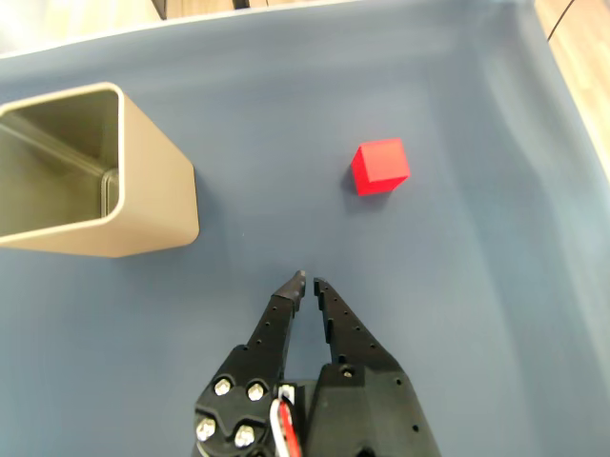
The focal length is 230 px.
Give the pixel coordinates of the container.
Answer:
(86, 171)

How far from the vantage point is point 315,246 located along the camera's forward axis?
177 millimetres

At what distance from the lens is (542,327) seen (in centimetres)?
16.5

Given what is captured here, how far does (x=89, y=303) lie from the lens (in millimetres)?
171

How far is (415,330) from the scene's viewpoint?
16.6cm

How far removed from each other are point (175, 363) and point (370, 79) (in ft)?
0.871

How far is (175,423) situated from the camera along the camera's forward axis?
159 millimetres

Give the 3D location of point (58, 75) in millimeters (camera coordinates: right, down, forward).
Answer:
(-206, -132, 196)

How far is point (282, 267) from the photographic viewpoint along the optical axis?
6.86 inches

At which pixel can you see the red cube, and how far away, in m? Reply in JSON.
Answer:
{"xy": [381, 165], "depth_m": 0.158}

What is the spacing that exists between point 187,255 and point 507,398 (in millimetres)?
247

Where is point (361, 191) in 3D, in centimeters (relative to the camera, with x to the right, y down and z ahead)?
(4.8, -2.7, 17.6)

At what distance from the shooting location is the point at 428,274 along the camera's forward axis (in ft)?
0.564

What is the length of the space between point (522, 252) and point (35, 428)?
37.6 centimetres

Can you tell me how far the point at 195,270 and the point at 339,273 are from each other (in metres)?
0.107

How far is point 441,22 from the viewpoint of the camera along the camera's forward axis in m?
0.201
